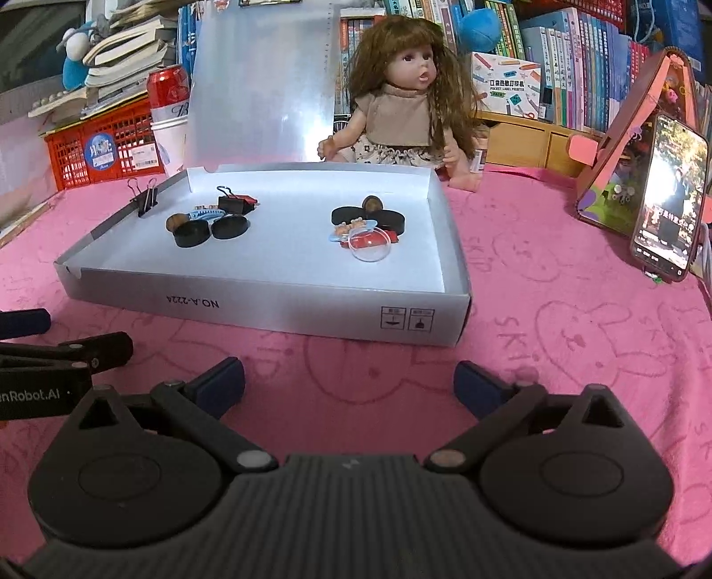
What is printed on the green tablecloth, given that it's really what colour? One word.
Pink
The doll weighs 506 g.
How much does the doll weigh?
The doll weighs 506 g.
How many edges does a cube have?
Twelve edges
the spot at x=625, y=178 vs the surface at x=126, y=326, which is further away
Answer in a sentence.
Of the spot at x=625, y=178 and the surface at x=126, y=326, the one sitting further away is the spot at x=625, y=178.
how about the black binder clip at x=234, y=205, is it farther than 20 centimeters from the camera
Yes
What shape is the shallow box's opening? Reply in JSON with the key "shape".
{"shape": "rectangle"}
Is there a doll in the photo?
Yes, a doll is sitting behind the shallow box.
